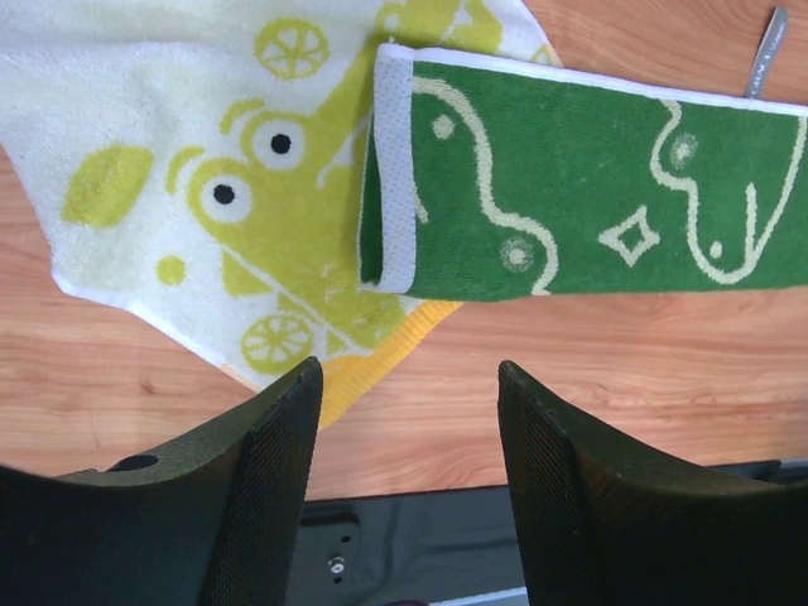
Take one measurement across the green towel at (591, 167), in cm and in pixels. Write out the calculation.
Actual size ~ 11.8 cm
Endpoints: (579, 292), (601, 76)
Size in pixels = sqrt((601 - 579)**2 + (292 - 76)**2) = 217 px
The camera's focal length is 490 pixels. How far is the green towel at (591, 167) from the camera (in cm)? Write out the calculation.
Depth = focal length * actual size / size in pixels = 490 * 11.8 / 217 = 26.6 cm
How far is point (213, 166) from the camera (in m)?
0.221
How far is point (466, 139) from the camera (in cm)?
23.9
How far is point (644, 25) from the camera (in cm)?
25.7
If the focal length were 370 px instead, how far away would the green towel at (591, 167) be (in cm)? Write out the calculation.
Depth = focal length * actual size / size in pixels = 370 * 11.8 / 217 = 20.1 cm
